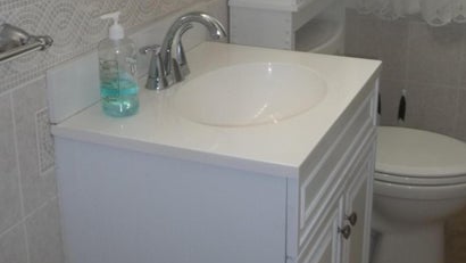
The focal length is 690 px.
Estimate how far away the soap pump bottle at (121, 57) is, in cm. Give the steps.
Edge pixels: (113, 11), (122, 117)
Real span ≈ 19.5 cm
Span in pixels = √((122 - 113)² + (117 - 11)²) = 106 px
Depth = focal length × real span / span in pixels = 690 × 19.5 / 106 = 126.9 cm
